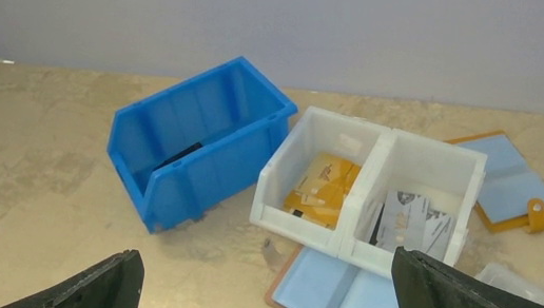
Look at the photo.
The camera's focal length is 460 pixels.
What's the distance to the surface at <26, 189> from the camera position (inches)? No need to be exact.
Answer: 28 in
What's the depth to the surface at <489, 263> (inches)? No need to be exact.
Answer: 19 in
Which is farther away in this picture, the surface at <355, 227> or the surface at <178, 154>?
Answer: The surface at <178, 154>
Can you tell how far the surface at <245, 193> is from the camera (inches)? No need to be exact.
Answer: 26 in
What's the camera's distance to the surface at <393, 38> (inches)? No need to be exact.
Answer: 27 in
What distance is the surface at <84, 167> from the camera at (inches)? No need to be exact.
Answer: 28 in
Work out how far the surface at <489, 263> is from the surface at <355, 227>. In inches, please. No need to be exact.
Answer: 6 in
